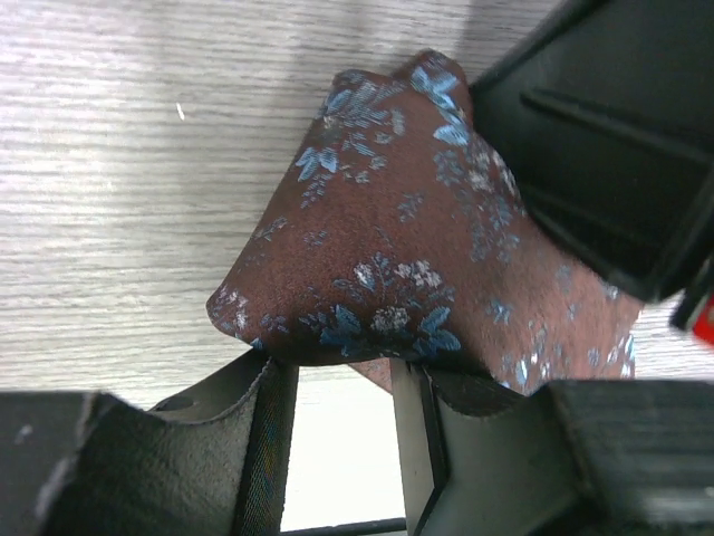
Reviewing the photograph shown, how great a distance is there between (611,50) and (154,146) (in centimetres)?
11.2

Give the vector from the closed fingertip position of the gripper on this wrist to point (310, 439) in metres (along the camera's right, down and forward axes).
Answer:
(-0.016, 0.049, 0.026)

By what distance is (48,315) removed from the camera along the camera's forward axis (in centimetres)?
13.5

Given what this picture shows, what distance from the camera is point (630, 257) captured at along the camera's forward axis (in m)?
0.08

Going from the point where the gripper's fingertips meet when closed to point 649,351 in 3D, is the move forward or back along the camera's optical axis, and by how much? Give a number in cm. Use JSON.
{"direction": "forward", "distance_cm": 4.3}

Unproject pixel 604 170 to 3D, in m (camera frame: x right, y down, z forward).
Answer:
(0.047, -0.019, 0.083)

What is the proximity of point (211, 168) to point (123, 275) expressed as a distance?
44 millimetres

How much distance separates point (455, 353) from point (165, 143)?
0.10m

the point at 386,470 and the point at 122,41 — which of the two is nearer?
the point at 122,41

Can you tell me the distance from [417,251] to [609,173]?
0.127 ft

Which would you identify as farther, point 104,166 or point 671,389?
point 104,166

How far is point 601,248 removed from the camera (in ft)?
0.27

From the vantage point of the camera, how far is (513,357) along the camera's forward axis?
3.84 inches

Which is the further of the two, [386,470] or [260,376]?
[386,470]

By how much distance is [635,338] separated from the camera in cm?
18.7

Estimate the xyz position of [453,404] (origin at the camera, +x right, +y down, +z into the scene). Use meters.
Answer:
(0.015, 0.022, 0.071)

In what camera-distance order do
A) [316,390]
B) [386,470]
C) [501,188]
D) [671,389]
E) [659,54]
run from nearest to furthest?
[671,389] → [659,54] → [501,188] → [316,390] → [386,470]

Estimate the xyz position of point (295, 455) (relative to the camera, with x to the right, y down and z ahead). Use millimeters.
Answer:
(-26, 75, 177)

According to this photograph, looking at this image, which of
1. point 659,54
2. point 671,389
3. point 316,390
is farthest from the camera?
point 316,390

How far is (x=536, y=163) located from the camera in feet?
0.32

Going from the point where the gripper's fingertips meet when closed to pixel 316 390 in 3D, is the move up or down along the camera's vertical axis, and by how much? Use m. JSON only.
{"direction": "down", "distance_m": 0.027}

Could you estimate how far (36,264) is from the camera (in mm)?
128

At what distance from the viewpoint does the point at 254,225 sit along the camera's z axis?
136 millimetres

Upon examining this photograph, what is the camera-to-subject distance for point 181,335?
14.6cm

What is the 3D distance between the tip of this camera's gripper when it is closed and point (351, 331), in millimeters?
60

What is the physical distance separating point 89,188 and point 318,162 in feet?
0.24

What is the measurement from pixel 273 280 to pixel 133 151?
0.215 feet
